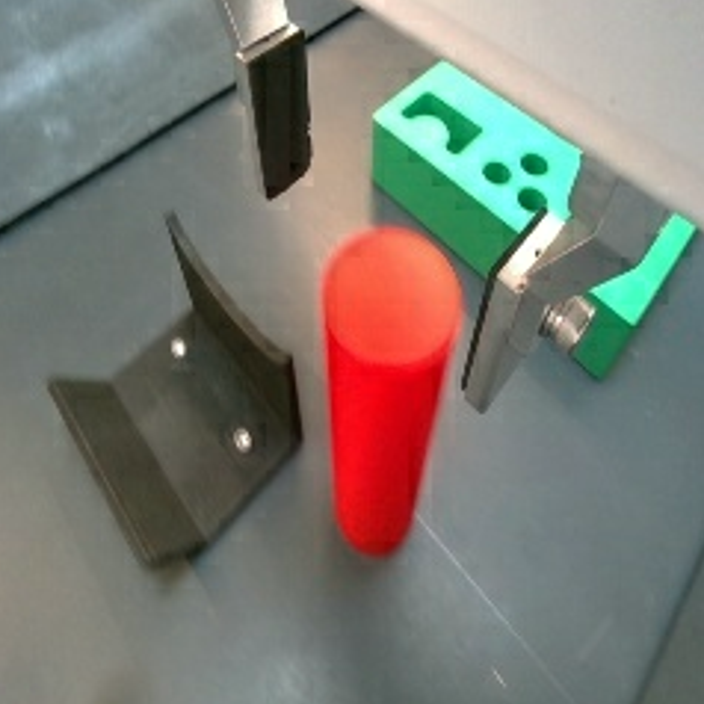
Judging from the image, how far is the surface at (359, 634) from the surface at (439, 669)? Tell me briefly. Looks like 45 millimeters.
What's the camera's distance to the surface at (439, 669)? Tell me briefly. It's about 245 millimeters away.
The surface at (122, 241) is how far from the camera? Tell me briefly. 383 millimeters from the camera.
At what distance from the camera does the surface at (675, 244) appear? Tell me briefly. Estimated at 312 millimeters.
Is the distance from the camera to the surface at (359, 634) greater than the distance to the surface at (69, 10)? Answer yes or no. No
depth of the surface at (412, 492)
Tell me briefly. About 226 millimeters from the camera.
